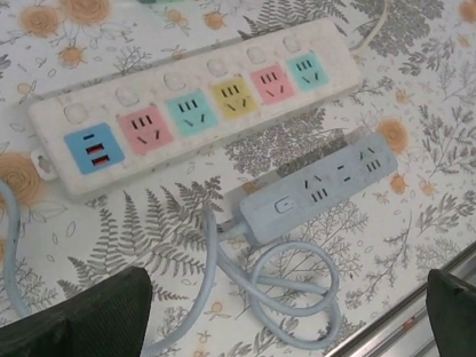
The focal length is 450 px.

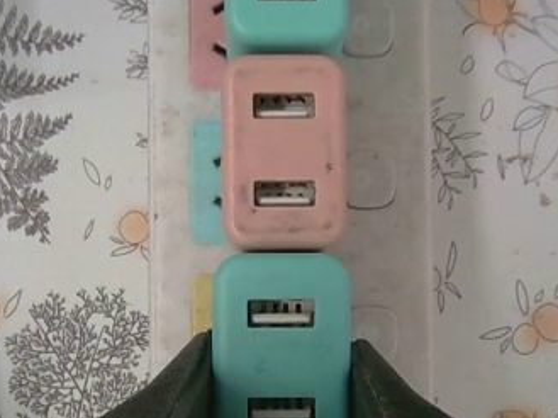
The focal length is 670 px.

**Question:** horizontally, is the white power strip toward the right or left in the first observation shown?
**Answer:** left

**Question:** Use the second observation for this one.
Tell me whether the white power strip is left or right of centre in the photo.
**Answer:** right

